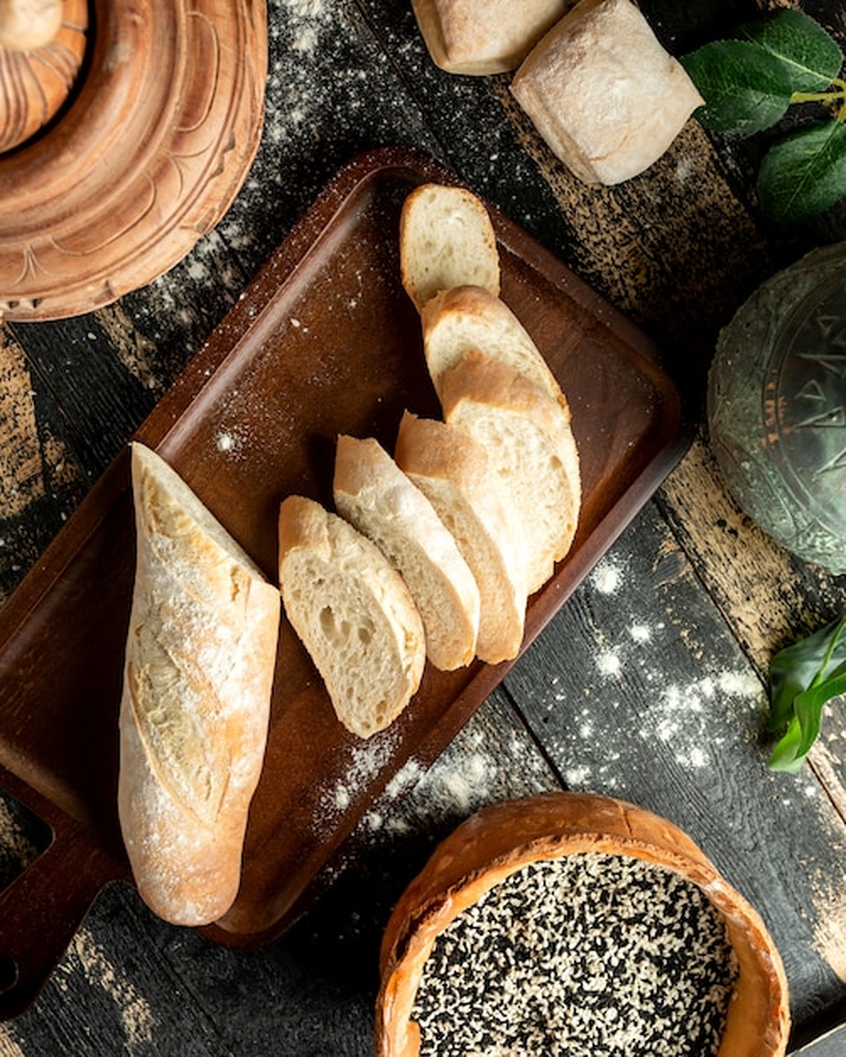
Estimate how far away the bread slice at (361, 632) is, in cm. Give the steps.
Edge pixels: (290, 496), (401, 713)
Physical size ≈ 10.9 cm
Size in pixels = √((401 − 290)² + (713 − 496)²) = 244 px
Focal length ≈ 1880 px
Depth = focal length × physical size ÷ size in pixels = 1880 × 10.9 ÷ 244 = 84.0 cm
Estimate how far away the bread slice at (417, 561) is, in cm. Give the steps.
Edge pixels: (338, 436), (473, 658)
Physical size ≈ 11.5 cm
Size in pixels = √((473 − 338)² + (658 − 436)²) = 260 px
Depth = focal length × physical size ÷ size in pixels = 1880 × 11.5 ÷ 260 = 83.2 cm
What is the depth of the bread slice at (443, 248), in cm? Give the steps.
Edge pixels: (420, 186), (420, 313)
Physical size ≈ 5.7 cm
Size in pixels = 313 − 186 = 127 px
Depth = focal length × physical size ÷ size in pixels = 1880 × 5.7 ÷ 127 = 84.4 cm
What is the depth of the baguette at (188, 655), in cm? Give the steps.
Edge pixels: (185, 482), (170, 924)
Physical size ≈ 19.3 cm
Size in pixels = √((185 − 170)² + (924 − 482)²) = 442 px
Depth = focal length × physical size ÷ size in pixels = 1880 × 19.3 ÷ 442 = 82.1 cm
